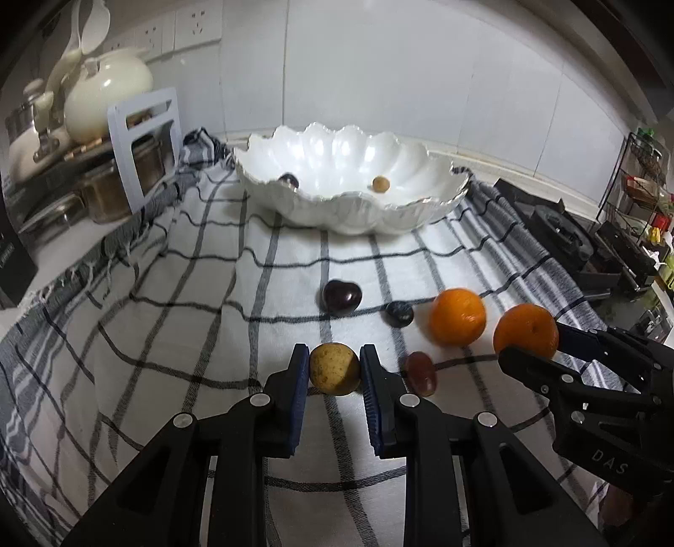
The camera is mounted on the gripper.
the dark cherry seen at column 340, row 297 camera distance (mm):
186
the dark cherry seen at column 340, row 297 grip opening (mm):
29
the cloth seen at column 183, row 318 depth estimate (mm):
182
